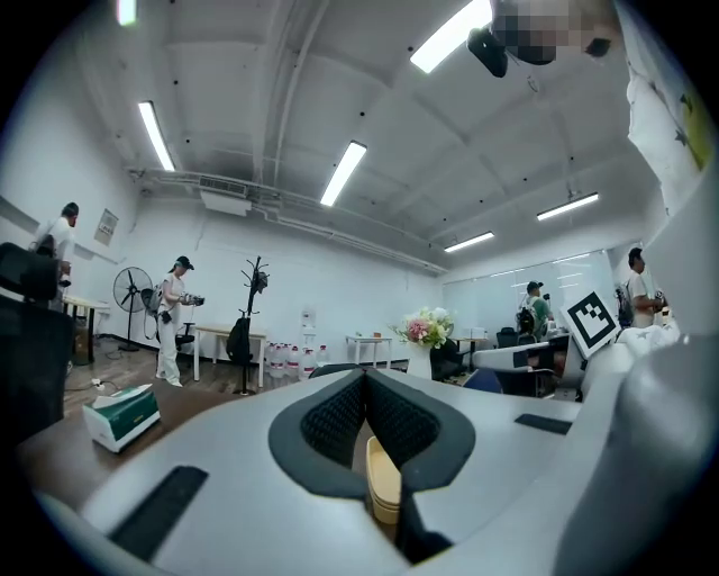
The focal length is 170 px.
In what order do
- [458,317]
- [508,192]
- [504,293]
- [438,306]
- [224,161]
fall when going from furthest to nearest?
1. [438,306]
2. [458,317]
3. [504,293]
4. [508,192]
5. [224,161]

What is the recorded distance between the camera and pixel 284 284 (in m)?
3.081

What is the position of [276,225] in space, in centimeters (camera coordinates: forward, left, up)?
(320.5, 173.3, 127.0)

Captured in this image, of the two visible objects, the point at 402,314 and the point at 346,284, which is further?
the point at 402,314

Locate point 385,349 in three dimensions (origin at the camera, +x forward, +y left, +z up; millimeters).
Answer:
(3808, -590, -1461)

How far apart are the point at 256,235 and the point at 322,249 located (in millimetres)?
1393

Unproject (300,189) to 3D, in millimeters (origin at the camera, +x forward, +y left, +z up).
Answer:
(3038, 1205, 1953)

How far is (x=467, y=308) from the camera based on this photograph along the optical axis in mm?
4173

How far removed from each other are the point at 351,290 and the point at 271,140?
313.8 centimetres

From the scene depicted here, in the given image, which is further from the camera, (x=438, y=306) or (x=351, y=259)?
(x=438, y=306)

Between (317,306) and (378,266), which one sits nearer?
(317,306)

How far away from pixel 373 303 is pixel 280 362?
7.633 ft

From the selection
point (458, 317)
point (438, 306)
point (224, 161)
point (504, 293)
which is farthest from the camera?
point (438, 306)

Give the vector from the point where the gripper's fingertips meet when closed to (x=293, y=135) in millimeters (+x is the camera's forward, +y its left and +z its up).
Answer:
(1805, 992, 2282)

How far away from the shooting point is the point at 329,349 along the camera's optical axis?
320.1cm

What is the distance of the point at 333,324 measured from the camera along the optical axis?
11.018 feet

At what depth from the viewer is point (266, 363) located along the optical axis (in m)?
2.503

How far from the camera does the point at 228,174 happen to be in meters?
2.351

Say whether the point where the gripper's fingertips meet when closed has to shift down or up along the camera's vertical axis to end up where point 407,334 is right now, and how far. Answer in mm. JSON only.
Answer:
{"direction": "down", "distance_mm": 111}

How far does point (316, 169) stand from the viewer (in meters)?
2.592

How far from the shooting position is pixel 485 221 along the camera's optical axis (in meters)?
3.573

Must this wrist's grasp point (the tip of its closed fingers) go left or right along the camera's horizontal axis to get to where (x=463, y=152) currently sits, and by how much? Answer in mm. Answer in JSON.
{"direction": "right", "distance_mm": 1674}

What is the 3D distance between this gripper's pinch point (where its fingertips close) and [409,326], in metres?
0.428

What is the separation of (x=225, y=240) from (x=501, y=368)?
3.838 metres

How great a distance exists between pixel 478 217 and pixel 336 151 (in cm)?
331.9

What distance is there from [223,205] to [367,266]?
327.9 cm

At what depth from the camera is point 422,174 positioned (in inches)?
107.84
